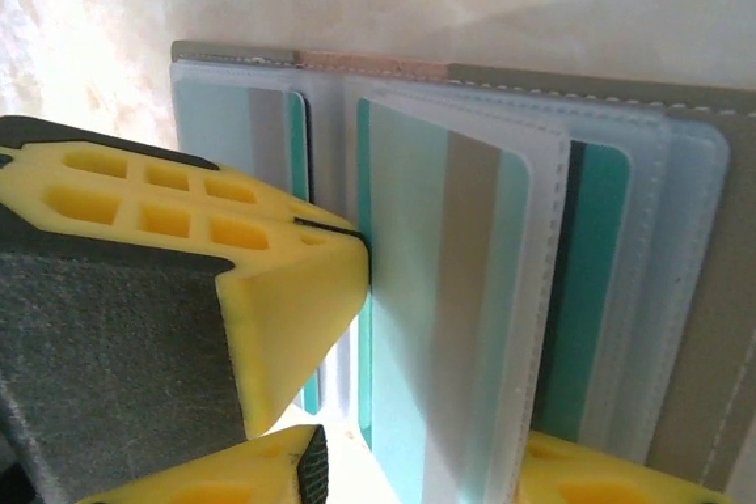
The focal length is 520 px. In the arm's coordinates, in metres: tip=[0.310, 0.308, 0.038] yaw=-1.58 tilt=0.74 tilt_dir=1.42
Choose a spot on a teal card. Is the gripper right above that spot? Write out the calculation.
Teal card: pixel (435, 329)
Where the gripper would land: (426, 434)
Error right in the image ≈ 0.000 m
Error up in the image ≈ 0.022 m
Image right, in the arm's axes = (cos(yaw), sin(yaw)) = (cos(-1.58), sin(-1.58)) = (-0.009, -1.000)
Image up, in the arm's axes = (-sin(yaw), cos(yaw)) = (1.000, -0.009)
Move = error right × image right + error up × image up = 0.000 × (-0.009, -1.000) + 0.022 × (1.000, -0.009) = (0.022, 0.000) m
Target = tip + move = (0.310, 0.308) + (0.022, 0.000) = (0.332, 0.308) m
Length of the move = √(0.022² + 0.000²) = 0.022 m
Lined up (within 0.02 m)? 0.022 ≥ 0.02, so no
